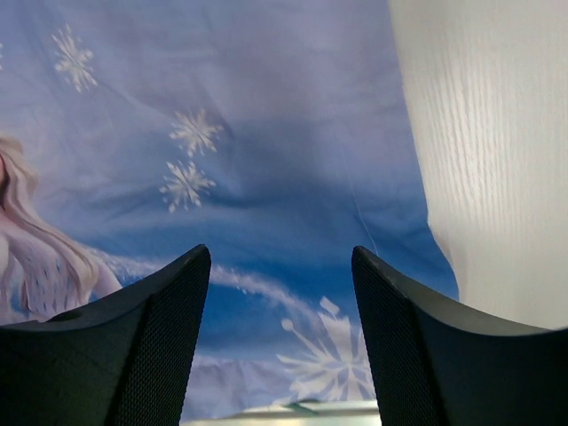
Which is closer to the camera if you compare pixel x=218, y=27 and pixel x=316, y=314?
=> pixel x=218, y=27
Give me the depth of pixel x=158, y=145. No need to be exact.
=> about 0.25 m
What is the depth value of pixel x=462, y=139? No need to be exact.
=> about 0.23 m
Along the viewing direction, how far away is pixel x=295, y=269? No need to be exact.
=> about 0.27 m
What's the z-distance of pixel x=536, y=218 from the camera? No need to be exact.
=> about 0.24 m
What's the camera depth reading for pixel x=261, y=250? No need to be exact.
=> about 0.27 m
